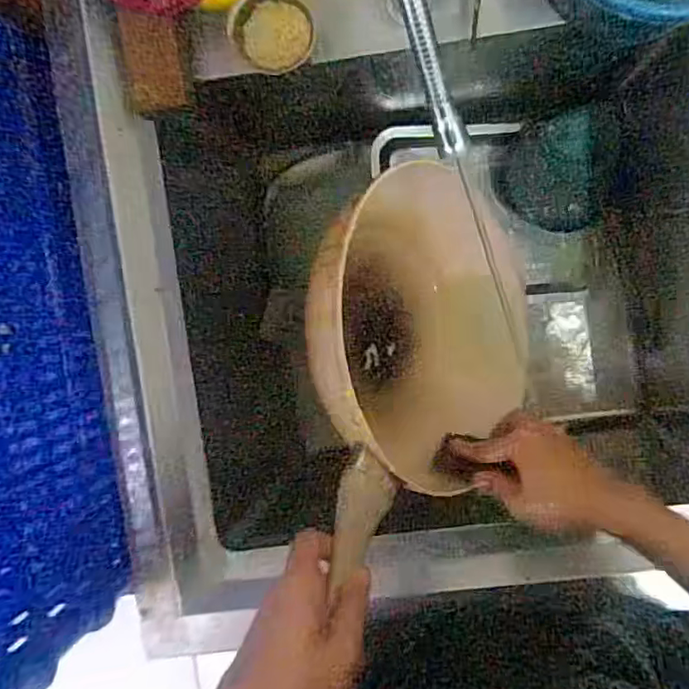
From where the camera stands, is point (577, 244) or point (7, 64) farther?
point (577, 244)

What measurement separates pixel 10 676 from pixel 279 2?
58.3 centimetres

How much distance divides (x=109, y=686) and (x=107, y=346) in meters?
1.779

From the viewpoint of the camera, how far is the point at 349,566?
426 millimetres

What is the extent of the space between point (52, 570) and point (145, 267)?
0.271m

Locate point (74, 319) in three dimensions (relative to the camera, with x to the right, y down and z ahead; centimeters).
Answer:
(-24.5, -2.6, 58.9)

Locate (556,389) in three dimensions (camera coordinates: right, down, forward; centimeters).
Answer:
(30.9, 6.4, 82.3)

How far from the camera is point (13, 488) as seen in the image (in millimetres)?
533

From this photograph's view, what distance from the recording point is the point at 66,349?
58.4 cm

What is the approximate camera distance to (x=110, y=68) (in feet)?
1.851

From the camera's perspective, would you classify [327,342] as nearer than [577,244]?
Yes

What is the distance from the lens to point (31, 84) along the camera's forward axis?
0.554 m

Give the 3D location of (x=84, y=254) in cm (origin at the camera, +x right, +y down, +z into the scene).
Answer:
(-24.1, -8.8, 59.7)

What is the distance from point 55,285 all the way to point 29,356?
6.8 cm

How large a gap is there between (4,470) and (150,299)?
180 millimetres

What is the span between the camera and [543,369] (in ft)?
2.691

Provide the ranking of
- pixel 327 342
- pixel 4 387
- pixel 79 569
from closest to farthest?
1. pixel 327 342
2. pixel 4 387
3. pixel 79 569

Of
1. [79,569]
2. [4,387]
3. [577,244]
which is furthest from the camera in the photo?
[577,244]

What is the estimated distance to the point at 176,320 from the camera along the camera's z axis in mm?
597

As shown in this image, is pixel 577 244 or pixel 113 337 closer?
pixel 113 337

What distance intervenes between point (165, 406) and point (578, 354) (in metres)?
0.543

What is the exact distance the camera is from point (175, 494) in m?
0.613

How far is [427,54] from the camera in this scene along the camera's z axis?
296 millimetres
